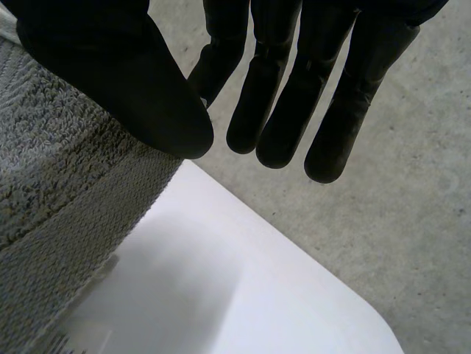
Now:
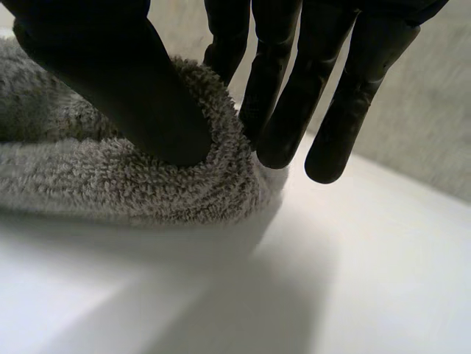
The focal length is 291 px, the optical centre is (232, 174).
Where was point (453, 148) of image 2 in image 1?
[297, 185]
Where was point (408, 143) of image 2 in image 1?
[257, 169]
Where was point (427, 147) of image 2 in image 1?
[274, 179]
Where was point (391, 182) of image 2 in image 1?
[223, 209]
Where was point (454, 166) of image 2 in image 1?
[294, 204]
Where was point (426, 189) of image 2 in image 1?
[262, 223]
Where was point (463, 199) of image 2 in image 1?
[295, 241]
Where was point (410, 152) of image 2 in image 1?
[257, 179]
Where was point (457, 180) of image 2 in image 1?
[294, 219]
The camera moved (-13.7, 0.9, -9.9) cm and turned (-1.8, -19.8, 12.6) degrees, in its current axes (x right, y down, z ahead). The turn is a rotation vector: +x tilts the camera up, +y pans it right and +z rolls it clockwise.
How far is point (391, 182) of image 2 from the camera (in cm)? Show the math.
In image 1: (223, 209)
Lens distortion: small
Without the rotation = (223, 209) rotated by (1.8, 19.8, -12.6) degrees = (333, 191)
Disparity in x = 333 − 391 = -58 px
Pixels from centre = 333 − 232 = 101 px
Depth = (focal length × move right − pixels from centre × move ahead) ÷ disparity = (291 × (-13.7) − 101 × (-9.9)) ÷ (-58) = (-3986.7 − (-999.9)) ÷ (-58) = -2986.8 ÷ (-58) = 51.5 cm
